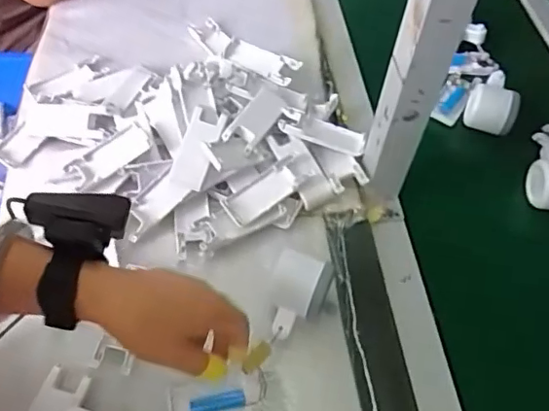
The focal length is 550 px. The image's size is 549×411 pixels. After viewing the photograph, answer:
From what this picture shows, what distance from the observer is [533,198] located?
661 millimetres

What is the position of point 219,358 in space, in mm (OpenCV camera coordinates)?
(-43, 116, 438)

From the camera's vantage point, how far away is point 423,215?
0.728 m

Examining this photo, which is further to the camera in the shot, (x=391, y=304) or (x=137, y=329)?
(x=391, y=304)

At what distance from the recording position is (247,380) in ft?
1.688

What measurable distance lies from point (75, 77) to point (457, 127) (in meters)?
0.509

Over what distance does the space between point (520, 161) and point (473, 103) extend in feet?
0.305

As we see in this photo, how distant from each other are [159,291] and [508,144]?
510 mm

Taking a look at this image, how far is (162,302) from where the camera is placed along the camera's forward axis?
40.6cm

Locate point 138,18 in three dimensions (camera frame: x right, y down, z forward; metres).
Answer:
(-0.209, -0.287, 0.820)

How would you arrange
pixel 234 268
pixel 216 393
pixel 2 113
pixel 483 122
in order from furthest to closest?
pixel 2 113 → pixel 483 122 → pixel 234 268 → pixel 216 393

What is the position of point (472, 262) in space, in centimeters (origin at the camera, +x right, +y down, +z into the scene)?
(26.0, 7.3, 74.9)

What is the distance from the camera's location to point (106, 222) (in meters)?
0.391

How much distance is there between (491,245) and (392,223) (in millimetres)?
177

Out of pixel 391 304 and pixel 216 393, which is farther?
pixel 391 304

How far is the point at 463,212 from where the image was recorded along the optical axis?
2.343 ft

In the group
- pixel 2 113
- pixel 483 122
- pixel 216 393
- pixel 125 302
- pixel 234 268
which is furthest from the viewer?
pixel 2 113

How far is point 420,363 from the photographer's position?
22.44 inches

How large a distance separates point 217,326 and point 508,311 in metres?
0.487

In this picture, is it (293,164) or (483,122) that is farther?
(483,122)

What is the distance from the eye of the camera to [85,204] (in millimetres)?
393

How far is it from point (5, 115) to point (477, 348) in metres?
0.781

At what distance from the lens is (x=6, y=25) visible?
3.103ft
